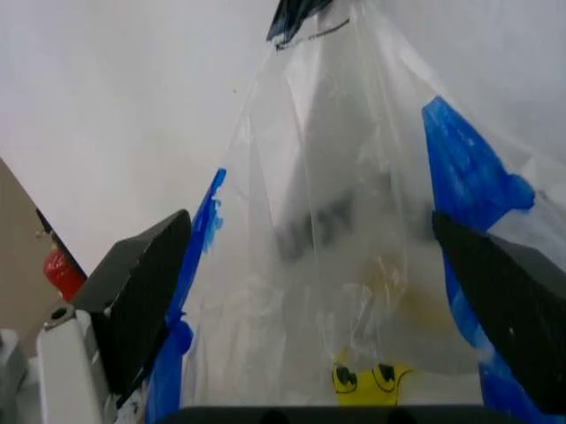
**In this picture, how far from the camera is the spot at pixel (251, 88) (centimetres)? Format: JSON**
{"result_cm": 27.8}

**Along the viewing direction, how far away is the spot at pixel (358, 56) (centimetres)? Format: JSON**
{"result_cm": 21.2}

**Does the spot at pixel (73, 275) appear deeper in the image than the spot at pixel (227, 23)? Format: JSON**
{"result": true}

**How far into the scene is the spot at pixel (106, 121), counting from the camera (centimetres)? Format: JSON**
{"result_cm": 40.0}

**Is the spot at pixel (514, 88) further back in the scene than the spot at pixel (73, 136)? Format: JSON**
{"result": false}

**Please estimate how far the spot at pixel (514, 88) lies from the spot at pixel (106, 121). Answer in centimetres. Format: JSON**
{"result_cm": 45.5}

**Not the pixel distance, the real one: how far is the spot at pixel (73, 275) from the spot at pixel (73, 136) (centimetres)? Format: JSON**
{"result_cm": 43.4}

